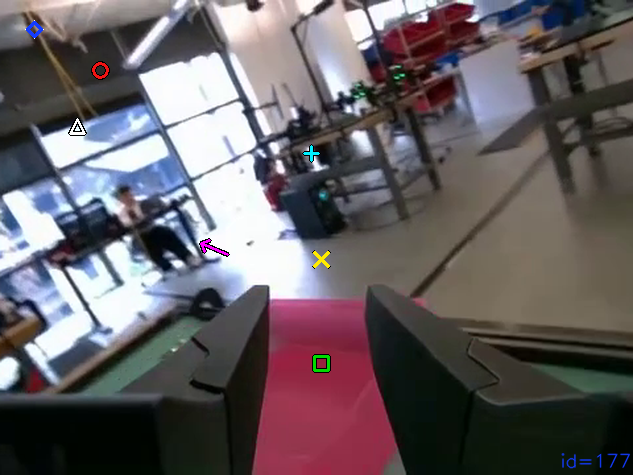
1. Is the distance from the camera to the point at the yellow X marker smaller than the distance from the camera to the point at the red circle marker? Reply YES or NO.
YES
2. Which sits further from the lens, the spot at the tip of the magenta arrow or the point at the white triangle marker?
the spot at the tip of the magenta arrow
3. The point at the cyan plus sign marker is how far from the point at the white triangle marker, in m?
2.45m
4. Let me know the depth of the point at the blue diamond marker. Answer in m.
3.72m
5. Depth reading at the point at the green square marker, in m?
0.49m
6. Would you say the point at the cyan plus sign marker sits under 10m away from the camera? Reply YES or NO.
YES
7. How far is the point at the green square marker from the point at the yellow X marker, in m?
2.91m
